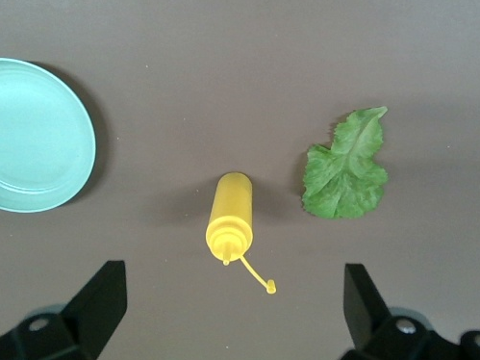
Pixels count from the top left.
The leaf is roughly 3 inches across.
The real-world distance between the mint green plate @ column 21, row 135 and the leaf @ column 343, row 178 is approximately 17 inches.
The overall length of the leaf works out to 6 inches.
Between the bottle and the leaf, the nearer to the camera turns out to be the bottle.
